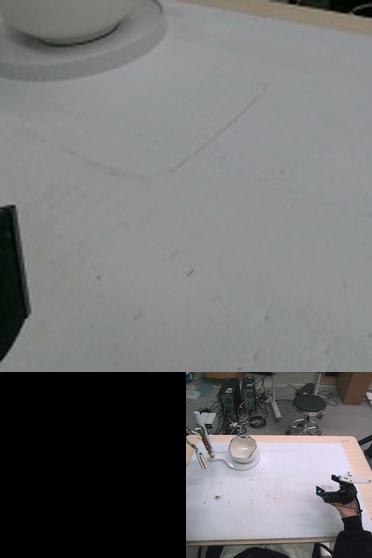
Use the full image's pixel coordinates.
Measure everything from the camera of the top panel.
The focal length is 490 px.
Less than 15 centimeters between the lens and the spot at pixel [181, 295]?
No.
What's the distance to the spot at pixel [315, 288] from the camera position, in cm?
Around 21.3 centimeters.
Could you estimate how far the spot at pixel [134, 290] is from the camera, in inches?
Around 8.8 inches.
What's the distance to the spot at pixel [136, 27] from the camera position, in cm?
Around 42.9 centimeters.
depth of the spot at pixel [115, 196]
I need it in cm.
Around 27.7 centimeters.
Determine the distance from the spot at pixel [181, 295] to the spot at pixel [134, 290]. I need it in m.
Around 0.022 meters.
